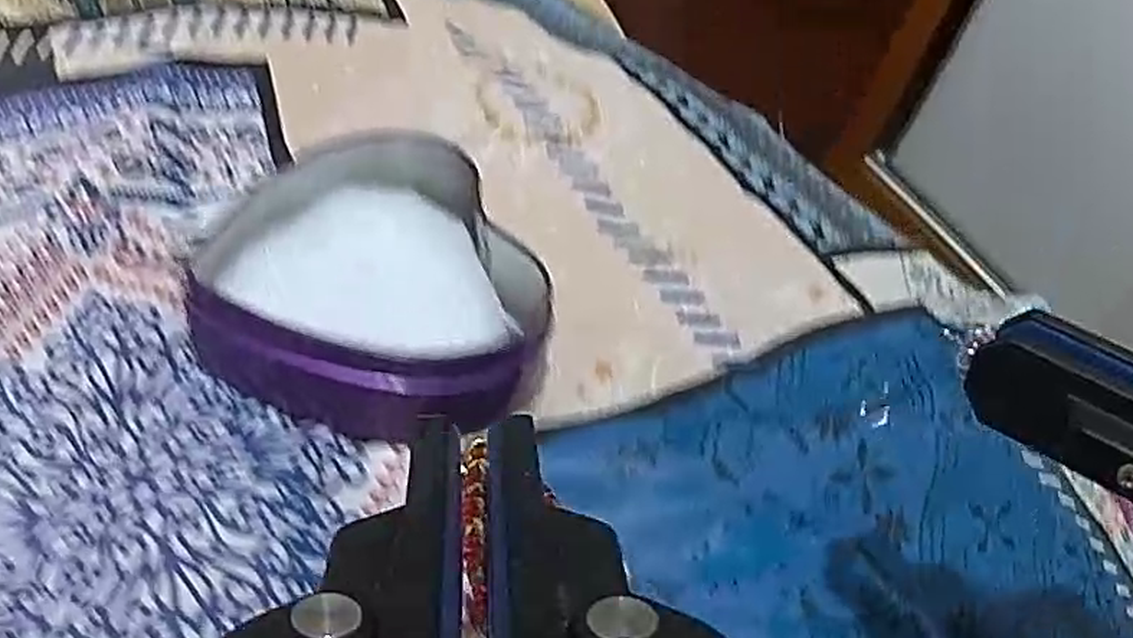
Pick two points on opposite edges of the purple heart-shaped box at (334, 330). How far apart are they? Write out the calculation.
Physical size ≈ 8.9 cm
Edge pixels: (246, 391), (490, 223)
Size in pixels = √((490 - 246)² + (391 - 223)²) = 296 px
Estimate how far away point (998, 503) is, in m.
0.232
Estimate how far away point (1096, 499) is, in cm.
26.8
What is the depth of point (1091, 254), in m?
1.015
